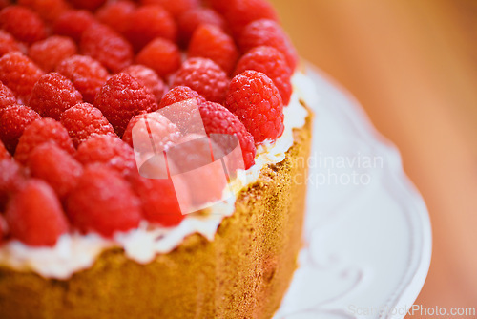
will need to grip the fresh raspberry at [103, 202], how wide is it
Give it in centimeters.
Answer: 1.8 cm
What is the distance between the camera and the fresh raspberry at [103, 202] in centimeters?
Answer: 21.1 cm
